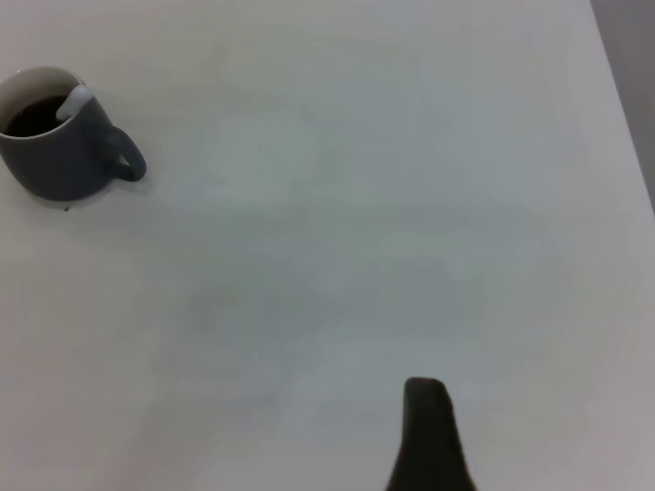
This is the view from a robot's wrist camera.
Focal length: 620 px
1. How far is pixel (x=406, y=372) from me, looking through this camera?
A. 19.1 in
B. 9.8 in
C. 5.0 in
A. 19.1 in
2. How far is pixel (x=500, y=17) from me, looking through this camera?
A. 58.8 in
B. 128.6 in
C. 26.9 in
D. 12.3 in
C. 26.9 in
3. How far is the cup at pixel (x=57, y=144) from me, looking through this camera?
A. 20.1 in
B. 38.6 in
A. 20.1 in
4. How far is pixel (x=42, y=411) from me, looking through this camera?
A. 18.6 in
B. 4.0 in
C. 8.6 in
A. 18.6 in
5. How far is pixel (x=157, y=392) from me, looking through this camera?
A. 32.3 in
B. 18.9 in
B. 18.9 in
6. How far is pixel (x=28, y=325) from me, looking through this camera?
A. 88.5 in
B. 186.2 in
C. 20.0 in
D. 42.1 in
C. 20.0 in
